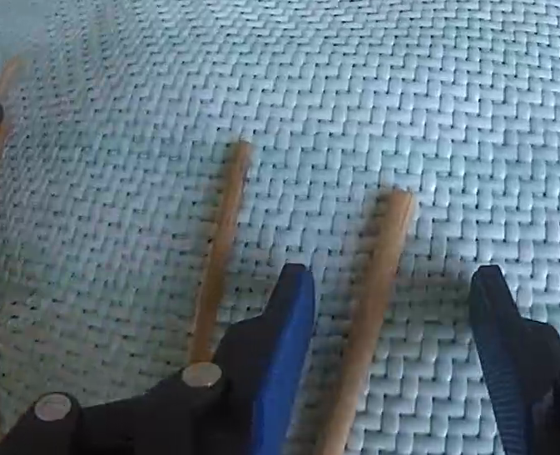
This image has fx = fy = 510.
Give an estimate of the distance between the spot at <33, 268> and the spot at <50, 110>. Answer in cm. 6.6 centimeters
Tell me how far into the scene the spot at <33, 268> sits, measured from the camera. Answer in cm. 16.0 centimeters
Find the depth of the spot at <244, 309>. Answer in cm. 13.8 centimeters
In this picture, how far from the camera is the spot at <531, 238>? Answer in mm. 126 millimeters
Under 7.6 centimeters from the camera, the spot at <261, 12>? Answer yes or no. No
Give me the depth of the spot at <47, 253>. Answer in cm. 16.0 centimeters
